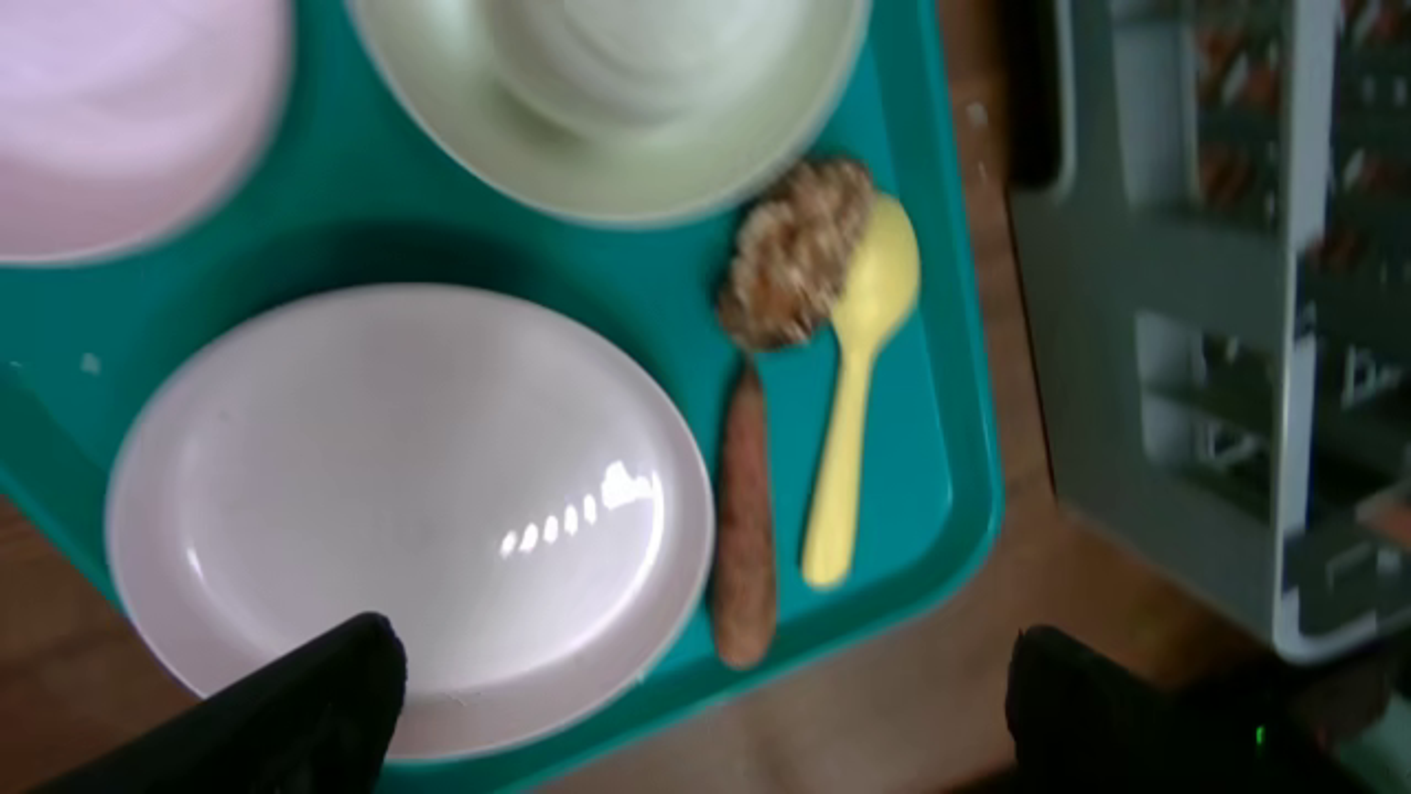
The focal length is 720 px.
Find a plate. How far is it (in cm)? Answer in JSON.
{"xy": [413, 459], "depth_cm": 24.0}
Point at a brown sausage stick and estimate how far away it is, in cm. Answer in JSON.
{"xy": [741, 581], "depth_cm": 26.9}
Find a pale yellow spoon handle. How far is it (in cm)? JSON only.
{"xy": [830, 539], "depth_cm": 29.2}
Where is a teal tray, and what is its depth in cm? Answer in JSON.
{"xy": [360, 210], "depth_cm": 20.8}
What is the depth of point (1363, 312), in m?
0.266
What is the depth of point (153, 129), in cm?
18.4
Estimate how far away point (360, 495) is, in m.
0.240
